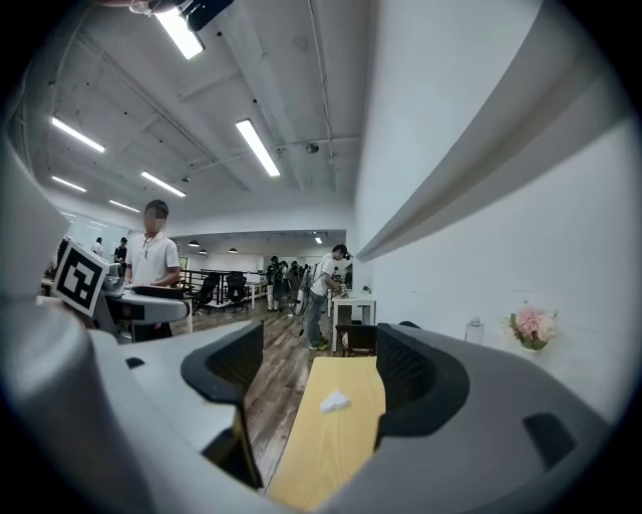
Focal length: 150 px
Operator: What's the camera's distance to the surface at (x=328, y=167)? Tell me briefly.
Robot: Somewhere near 2.81 m.
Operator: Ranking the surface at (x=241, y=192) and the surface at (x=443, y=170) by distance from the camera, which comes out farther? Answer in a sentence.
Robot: The farther one is the surface at (x=241, y=192).
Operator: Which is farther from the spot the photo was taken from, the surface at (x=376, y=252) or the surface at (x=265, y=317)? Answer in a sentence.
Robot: My answer is the surface at (x=265, y=317).
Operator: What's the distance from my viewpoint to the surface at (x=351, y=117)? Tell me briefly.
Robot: 1.62 m from the camera.
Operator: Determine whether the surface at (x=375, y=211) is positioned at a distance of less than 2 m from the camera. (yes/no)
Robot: yes
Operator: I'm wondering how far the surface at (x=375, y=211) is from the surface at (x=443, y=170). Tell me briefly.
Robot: Straight line: 0.95 m.
